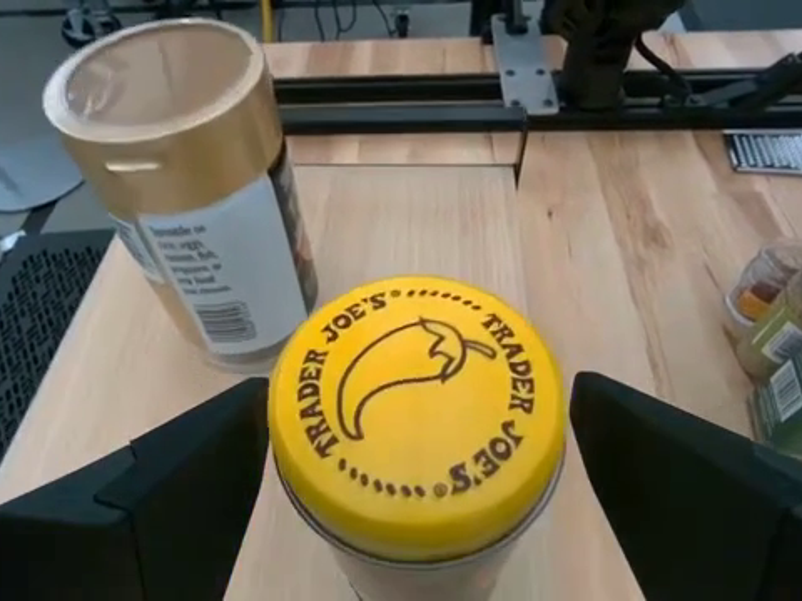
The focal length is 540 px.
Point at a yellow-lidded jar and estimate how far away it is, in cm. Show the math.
Position in the image: (418, 414)
Endpoints: (271, 439), (563, 439)
Size in pixels = 563 - 271 = 292 px
Actual size: about 4.4 cm
Distance = focal length * actual size / size in pixels = 540 * 4.4 / 292 = 8.1 cm
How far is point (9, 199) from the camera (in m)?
1.661
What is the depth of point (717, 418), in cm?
34.4
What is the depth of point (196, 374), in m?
0.215
